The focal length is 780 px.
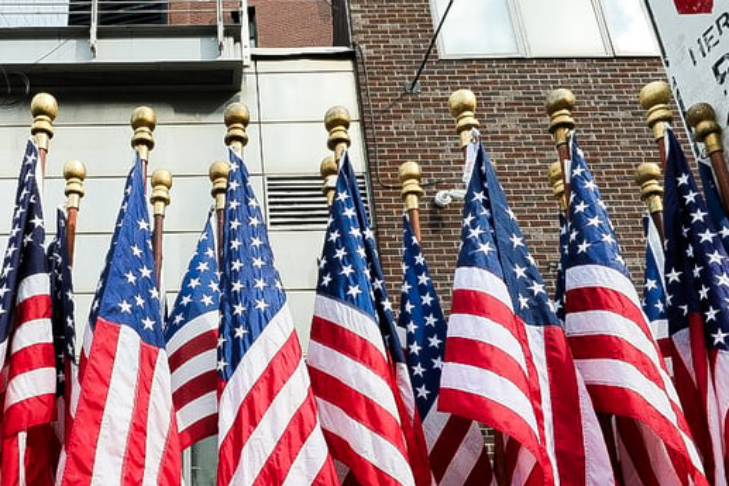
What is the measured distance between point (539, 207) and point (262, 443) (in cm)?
801

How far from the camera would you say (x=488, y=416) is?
9.84 ft

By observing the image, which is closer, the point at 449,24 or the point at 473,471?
the point at 473,471

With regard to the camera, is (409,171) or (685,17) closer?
(685,17)

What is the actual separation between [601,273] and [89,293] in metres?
7.17

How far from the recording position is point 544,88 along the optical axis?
1165 cm

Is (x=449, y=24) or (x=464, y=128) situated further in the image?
(x=449, y=24)

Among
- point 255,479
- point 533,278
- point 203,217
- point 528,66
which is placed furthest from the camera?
point 528,66

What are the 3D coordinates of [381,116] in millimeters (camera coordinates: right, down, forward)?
(131, -1665, 11079)

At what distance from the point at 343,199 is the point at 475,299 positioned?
2.74 ft

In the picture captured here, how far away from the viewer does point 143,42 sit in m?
11.0

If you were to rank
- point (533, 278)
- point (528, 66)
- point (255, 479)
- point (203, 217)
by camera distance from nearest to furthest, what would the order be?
point (255, 479), point (533, 278), point (203, 217), point (528, 66)

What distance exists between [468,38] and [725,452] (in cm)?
934

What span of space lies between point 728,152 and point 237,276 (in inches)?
73.8

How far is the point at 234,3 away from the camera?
13911mm

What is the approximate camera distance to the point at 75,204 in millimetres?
3967

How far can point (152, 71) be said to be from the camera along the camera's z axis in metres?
10.9

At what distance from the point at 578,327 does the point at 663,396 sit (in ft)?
1.39

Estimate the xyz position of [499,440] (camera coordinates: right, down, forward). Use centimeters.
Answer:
(55, 84, 338)

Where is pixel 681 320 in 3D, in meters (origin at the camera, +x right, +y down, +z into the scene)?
(1.37, 0.37, 3.83)

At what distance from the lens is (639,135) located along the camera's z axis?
11.5 m

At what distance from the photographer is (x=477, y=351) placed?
3146 mm

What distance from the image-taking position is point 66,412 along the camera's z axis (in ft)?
11.0
